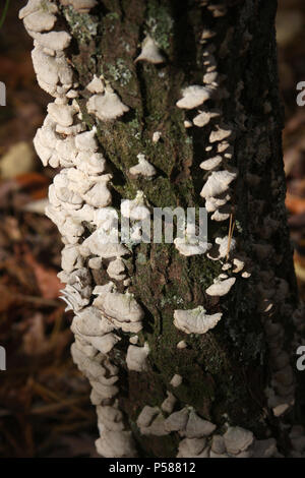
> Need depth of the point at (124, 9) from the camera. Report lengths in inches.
16.9 inches, roughly.
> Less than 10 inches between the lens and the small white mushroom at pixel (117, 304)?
no
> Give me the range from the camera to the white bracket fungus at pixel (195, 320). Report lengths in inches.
It's 20.1 inches away.
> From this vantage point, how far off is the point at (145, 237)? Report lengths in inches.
The camera is 19.4 inches from the point at (145, 237).
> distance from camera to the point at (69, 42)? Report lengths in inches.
Roughly 17.4 inches from the viewpoint.
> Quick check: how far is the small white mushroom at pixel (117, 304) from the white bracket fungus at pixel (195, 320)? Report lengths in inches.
2.3 inches or so.
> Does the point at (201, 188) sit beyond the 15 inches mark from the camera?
yes
